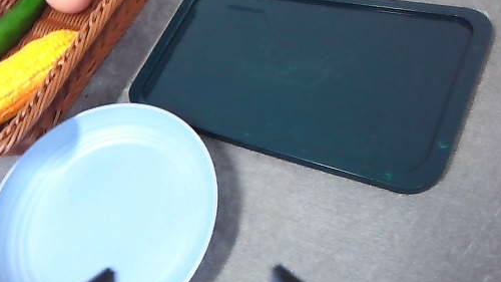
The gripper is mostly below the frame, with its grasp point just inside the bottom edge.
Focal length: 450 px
remaining fingertip advance to the light-blue plate at pixel (x=114, y=191)?
Options: 830 millimetres | 245 millimetres | 368 millimetres | 552 millimetres

245 millimetres

Give me the side offset to the light-blue plate at pixel (x=114, y=191), measured from the fingertips.
Options: left 66 millimetres | right 66 millimetres

left 66 millimetres

